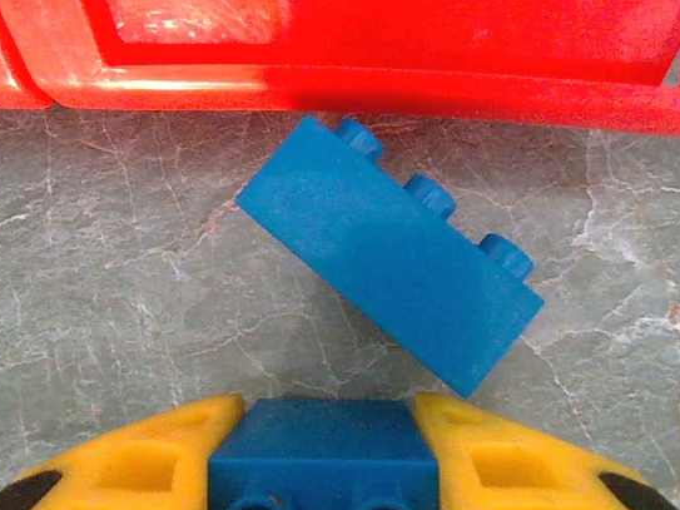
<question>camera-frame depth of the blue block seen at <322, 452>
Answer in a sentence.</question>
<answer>In camera coordinates, the blue block seen at <322, 452> has a depth of 72mm.</answer>
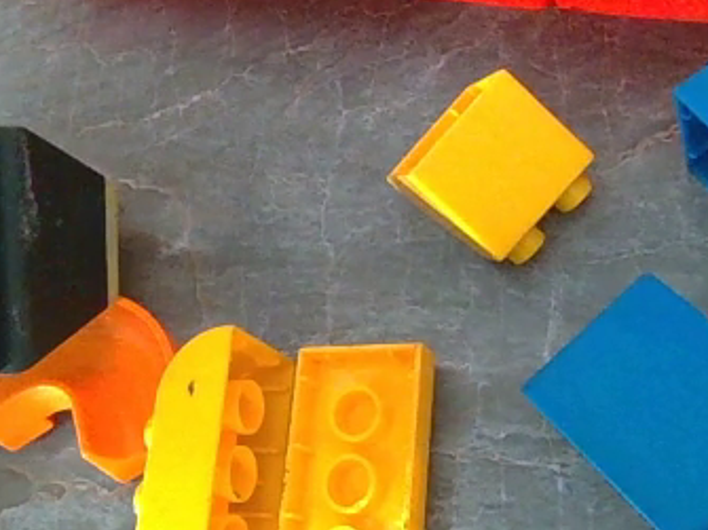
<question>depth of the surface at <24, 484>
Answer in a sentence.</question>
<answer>In camera coordinates, the surface at <24, 484> has a depth of 238mm.</answer>
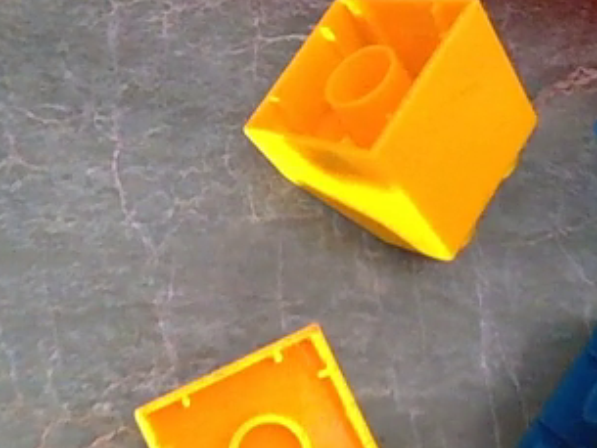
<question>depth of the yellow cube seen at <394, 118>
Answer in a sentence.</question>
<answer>In camera coordinates, the yellow cube seen at <394, 118> has a depth of 113mm.</answer>
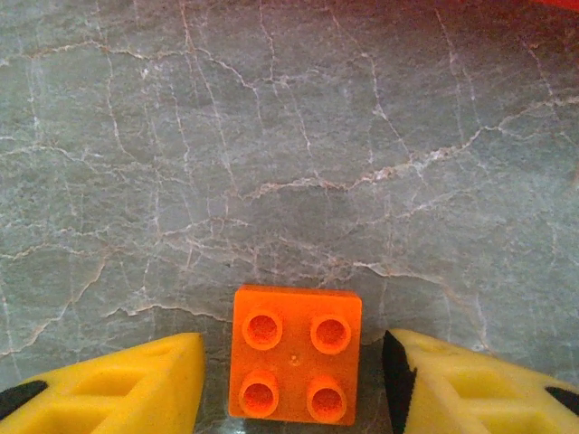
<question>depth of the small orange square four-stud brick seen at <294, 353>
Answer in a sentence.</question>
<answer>In camera coordinates, the small orange square four-stud brick seen at <294, 353> has a depth of 85mm.</answer>
